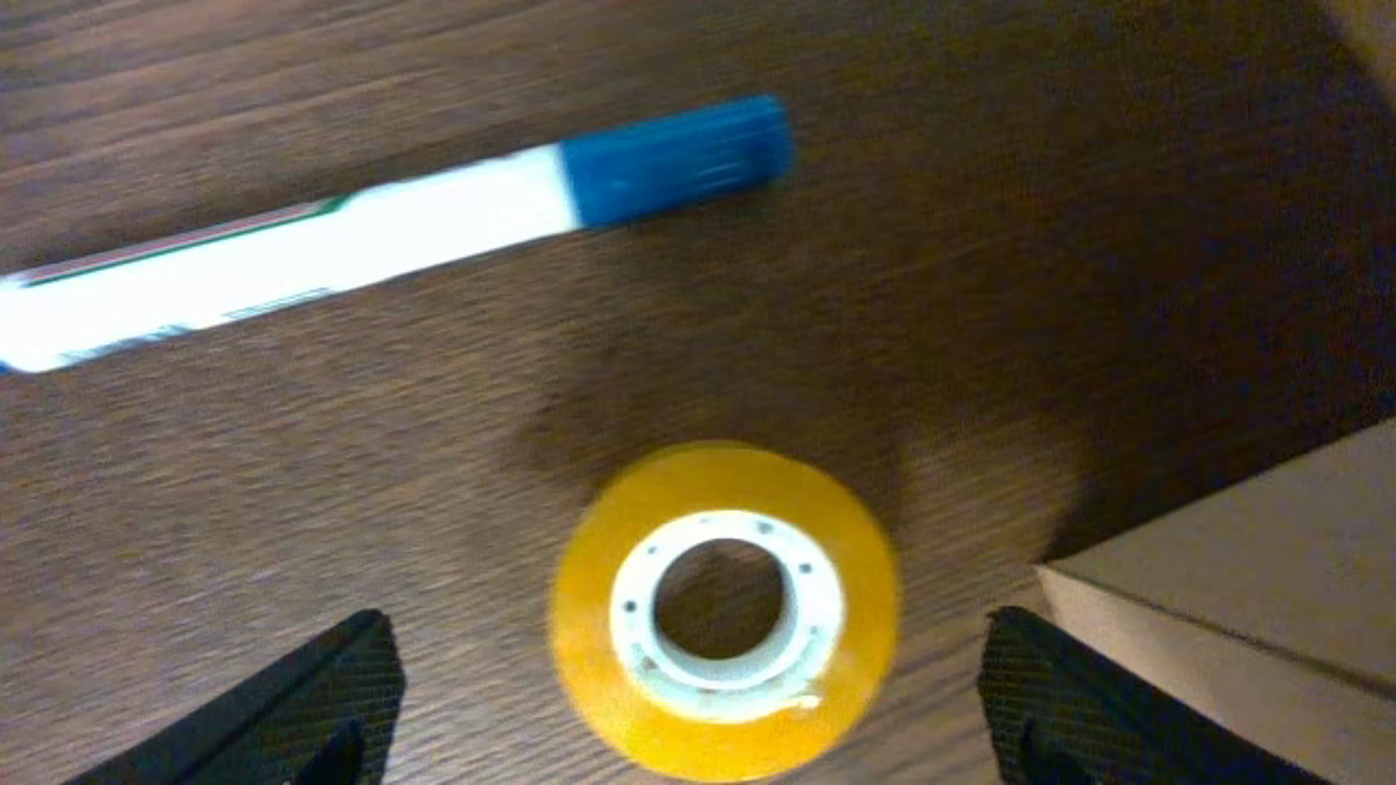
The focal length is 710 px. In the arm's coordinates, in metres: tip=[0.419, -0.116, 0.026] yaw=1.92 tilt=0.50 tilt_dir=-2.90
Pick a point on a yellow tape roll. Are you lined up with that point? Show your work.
Yellow tape roll: at (720, 720)
Where the gripper would land: (681, 581)
Error right in the image ~ 0.005 m
Error up in the image ~ -0.018 m
Image right, in the arm's axes = (cos(yaw), sin(yaw)) = (cos(1.92), sin(1.92)) = (-0.342, 0.940)
Image up, in the arm's axes = (-sin(yaw), cos(yaw)) = (-0.940, -0.342)
Move = error right * image right + error up * image up = 0.005 * (-0.342, 0.940) + (-0.018) * (-0.940, -0.342) = (0.015, 0.011) m
New position = tip + move = (0.419, -0.116) + (0.015, 0.011) = (0.434, -0.105) m
Length of the move = sqrt(0.015**2 + 0.011**2) = 0.019 m
Lined up (within 0.02 m)? 0.019 < 0.02, so yes
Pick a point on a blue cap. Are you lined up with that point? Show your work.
Blue cap: at (646, 166)
Where the gripper would land: (681, 581)
Error right in the image ~ -0.007 m
Error up in the image ~ 0.074 m
Image right, in the arm's axes = (cos(yaw), sin(yaw)) = (cos(1.92), sin(1.92)) = (-0.342, 0.940)
Image up, in the arm's axes = (-sin(yaw), cos(yaw)) = (-0.940, -0.342)
Move = error right * image right + error up * image up = -0.007 * (-0.342, 0.940) + 0.074 * (-0.940, -0.342) = (-0.067, -0.032) m
New position = tip + move = (0.419, -0.116) + (-0.067, -0.032) = (0.352, -0.148) m
Length of the move = sqrt((-0.067)**2 + (-0.032)**2) = 0.074 m
Lined up (within 0.02 m)? 0.074 >= 0.02, so no
